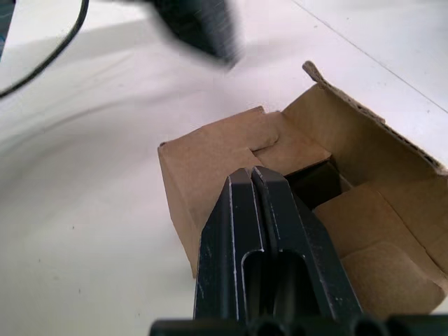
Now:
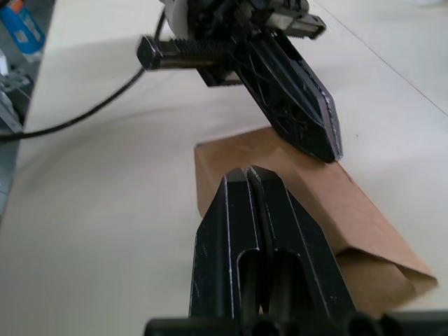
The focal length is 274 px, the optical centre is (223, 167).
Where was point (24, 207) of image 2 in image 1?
out of view
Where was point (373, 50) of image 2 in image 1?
[348, 38]
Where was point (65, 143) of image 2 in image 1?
[15, 158]
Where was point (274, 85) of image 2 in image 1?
moved
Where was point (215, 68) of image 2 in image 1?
moved
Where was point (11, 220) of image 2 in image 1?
out of view
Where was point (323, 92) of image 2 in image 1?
moved
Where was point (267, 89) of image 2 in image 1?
moved
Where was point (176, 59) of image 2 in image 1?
moved
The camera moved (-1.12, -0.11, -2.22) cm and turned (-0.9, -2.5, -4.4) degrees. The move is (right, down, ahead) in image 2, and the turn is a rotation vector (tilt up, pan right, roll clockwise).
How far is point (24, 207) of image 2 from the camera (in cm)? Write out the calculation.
Match in image 1: out of view, so can't triangulate
Depth ≈ 19.8 cm
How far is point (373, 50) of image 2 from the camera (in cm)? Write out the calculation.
Match in image 1: (348, 38)
Lens distortion: small
With the camera's turn undone = (348, 38) rotated by (0.9, 2.5, 4.4) degrees = (374, 41)
Disparity in y = 41 - 50 = -9 px, too small to triangulate
Depth ≈ 33.4 cm
